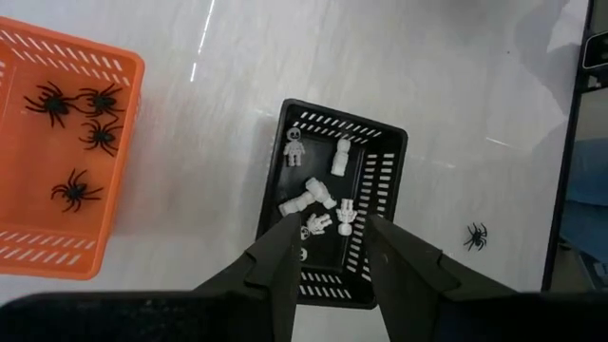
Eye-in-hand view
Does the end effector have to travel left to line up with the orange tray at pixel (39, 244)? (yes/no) Yes.
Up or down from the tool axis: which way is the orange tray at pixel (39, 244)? down
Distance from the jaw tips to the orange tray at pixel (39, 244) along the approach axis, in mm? 89
